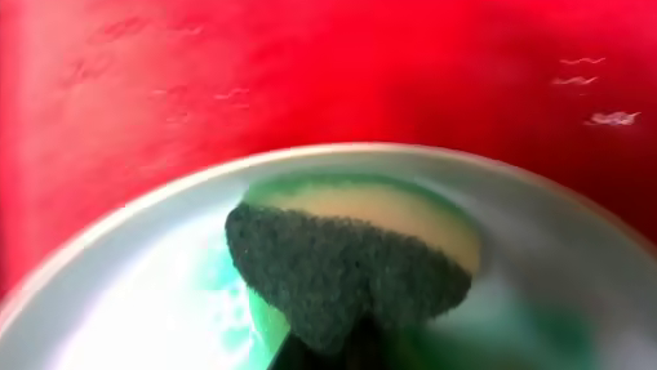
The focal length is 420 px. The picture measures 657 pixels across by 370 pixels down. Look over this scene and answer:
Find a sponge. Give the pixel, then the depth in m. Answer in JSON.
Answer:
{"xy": [351, 263], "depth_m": 0.081}

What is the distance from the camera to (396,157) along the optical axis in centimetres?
9.7

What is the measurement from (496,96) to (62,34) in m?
0.100

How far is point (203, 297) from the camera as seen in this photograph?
0.296 ft

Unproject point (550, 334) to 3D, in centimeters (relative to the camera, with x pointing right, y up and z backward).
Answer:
(5.3, -3.6, -9.8)

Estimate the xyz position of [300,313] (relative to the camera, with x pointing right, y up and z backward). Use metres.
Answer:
(-0.005, -0.025, -0.080)

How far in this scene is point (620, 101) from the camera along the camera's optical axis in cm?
9.8

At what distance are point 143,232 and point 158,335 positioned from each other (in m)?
0.023

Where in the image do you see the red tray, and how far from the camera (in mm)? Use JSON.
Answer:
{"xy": [305, 49], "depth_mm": 96}

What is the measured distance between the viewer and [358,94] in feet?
0.318

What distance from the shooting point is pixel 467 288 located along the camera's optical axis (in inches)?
3.70

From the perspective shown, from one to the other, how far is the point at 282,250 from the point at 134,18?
0.203 feet

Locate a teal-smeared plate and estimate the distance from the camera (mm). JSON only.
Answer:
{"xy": [112, 346], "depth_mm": 90}

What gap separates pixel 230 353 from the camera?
93 millimetres

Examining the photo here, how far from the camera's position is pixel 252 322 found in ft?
0.300

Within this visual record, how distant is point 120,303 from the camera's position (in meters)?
0.089
